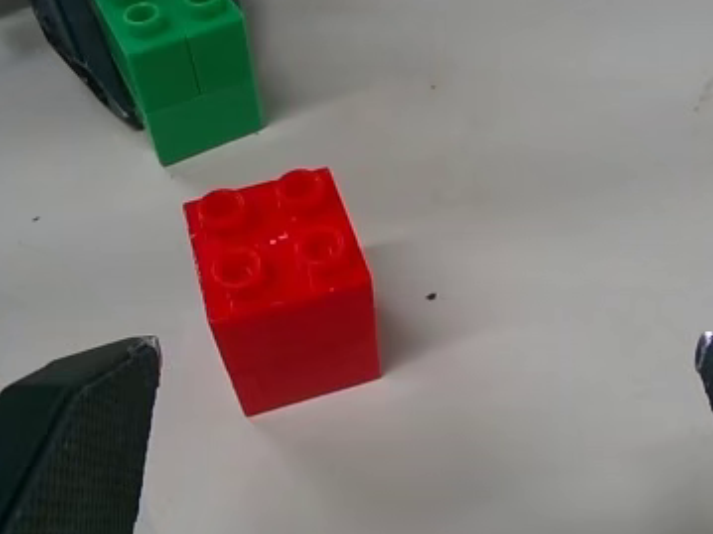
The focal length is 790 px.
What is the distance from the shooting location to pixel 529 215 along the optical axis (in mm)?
190

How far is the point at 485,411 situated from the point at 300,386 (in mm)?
38

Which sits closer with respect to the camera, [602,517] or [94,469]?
[94,469]

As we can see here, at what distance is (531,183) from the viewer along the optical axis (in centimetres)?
19.7

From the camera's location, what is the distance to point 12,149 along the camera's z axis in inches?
8.66

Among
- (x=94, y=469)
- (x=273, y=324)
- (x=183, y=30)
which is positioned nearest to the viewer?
(x=94, y=469)

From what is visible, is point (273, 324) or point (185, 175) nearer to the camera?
point (273, 324)

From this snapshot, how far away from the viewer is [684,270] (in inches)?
6.93

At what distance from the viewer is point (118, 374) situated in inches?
3.33

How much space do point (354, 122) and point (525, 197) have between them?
0.174ft

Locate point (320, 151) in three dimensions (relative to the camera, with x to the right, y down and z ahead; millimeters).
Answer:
(-10, -31, 211)

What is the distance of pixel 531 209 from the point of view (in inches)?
7.55

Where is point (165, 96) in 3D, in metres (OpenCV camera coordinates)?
(-0.048, -0.043, 0.197)

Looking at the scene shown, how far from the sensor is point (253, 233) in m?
0.150

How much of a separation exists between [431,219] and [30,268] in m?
0.100

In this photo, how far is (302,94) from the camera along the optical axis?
0.225 meters

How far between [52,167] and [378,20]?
107 millimetres

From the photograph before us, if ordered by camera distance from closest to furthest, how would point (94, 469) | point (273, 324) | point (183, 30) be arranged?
point (94, 469) → point (273, 324) → point (183, 30)

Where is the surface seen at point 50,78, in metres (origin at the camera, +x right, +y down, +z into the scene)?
(-0.093, -0.057, 0.238)

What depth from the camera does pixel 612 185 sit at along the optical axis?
0.194 m

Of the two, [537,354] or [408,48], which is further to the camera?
[408,48]

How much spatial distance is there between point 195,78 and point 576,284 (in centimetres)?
10.6
